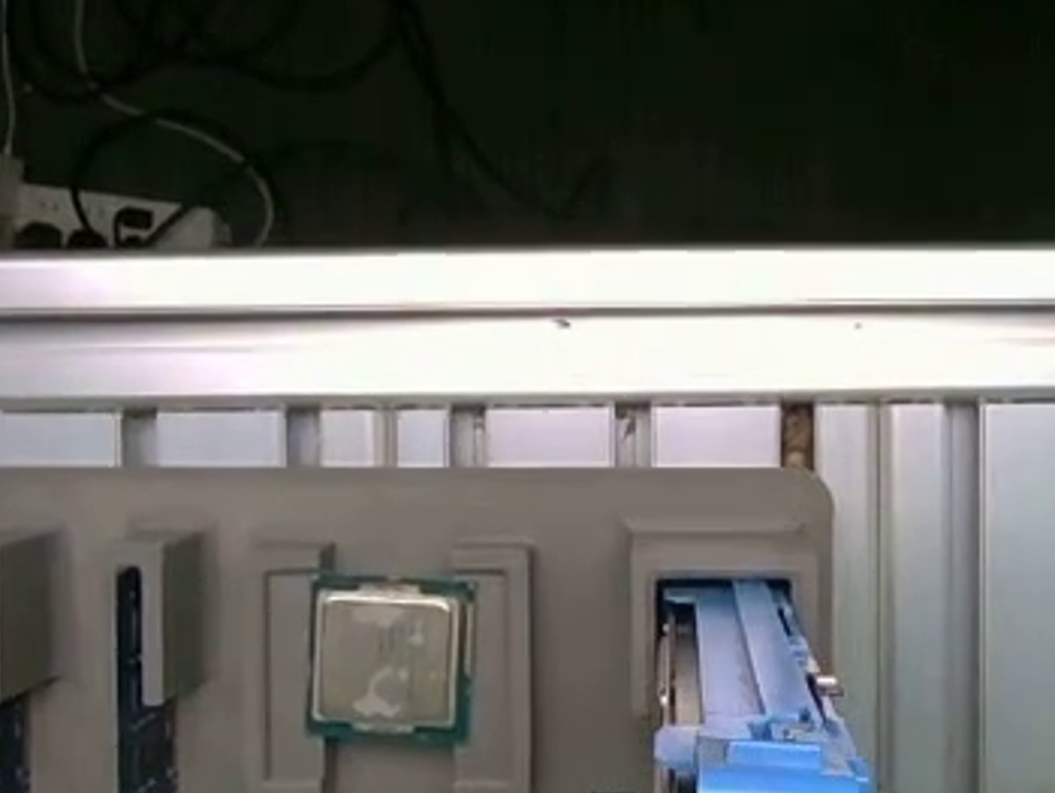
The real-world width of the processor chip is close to 3.5 cm.
